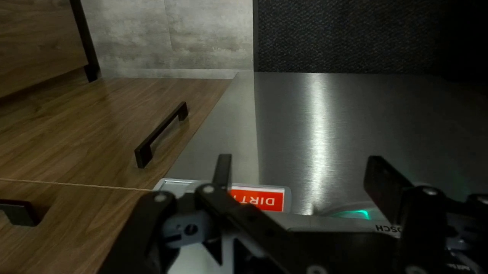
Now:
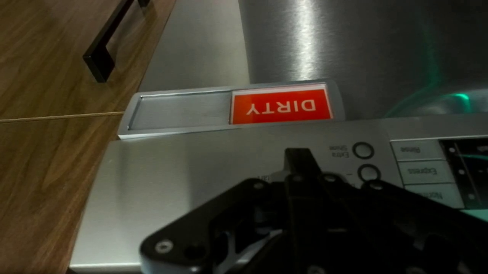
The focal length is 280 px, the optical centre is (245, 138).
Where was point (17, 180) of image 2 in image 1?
[71, 224]
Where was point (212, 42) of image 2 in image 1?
[220, 151]
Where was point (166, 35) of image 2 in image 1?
[191, 143]
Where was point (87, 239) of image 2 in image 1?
hidden
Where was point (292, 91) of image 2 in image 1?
[263, 191]
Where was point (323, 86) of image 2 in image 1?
[283, 191]
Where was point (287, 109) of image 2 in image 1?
[256, 202]
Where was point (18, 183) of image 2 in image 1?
[71, 226]
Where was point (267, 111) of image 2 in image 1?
[243, 201]
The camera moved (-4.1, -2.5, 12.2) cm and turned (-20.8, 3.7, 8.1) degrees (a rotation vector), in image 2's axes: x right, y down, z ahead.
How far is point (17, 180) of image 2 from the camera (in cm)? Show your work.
Same point in image 1: (71, 224)
Lens distortion: small
Corrected for the turn = (71, 224) rotated by (20.8, -3.7, -8.1) degrees = (63, 146)
Shift in x = 63 - 17 = 46 px
Pixels from centre = 63 - 245 = -182 px
Depth = (focal length · move right - pixels from centre · move ahead) / shift = (280 · (-4.1) - (-182) · 12.2) / 46 = (-1148 - (-2220.4)) / 46 = 1072.4 / 46 = 23.3 cm
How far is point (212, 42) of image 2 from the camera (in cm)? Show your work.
Same point in image 1: (220, 151)
Lens distortion: small
Corrected for the turn = (220, 151) rotated by (20.8, -3.7, -8.1) degrees = (195, 51)
Shift in x = 195 - 212 = -17 px
Pixels from centre = 195 - 245 = -50 px
Depth = (focal length · move right - pixels from centre · move ahead) / shift = (280 · (-4.1) - (-50) · 12.2) / (-17) = (-1148 - (-610)) / (-17) = -538 / (-17) = 31.6 cm
